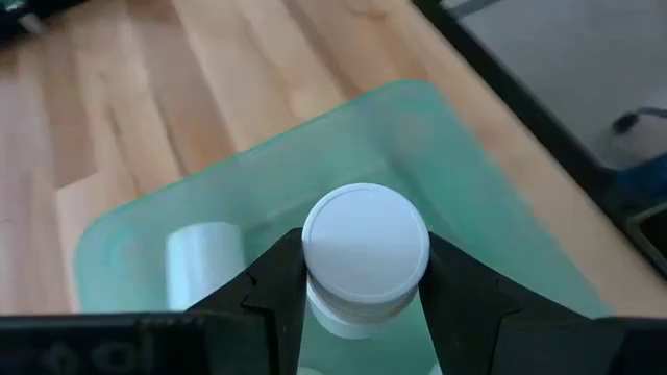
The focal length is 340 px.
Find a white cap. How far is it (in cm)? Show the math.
Pixel: (367, 245)
Edges: (304, 250), (428, 250)
Span in the image = 428 - 304 = 124 px
Real span ≈ 3.3 cm
Depth = focal length × real span / span in the image = 340 × 3.3 / 124 = 9.0 cm
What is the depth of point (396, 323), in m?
0.188
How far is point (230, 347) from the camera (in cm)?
4.4
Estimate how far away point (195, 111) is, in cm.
26.7
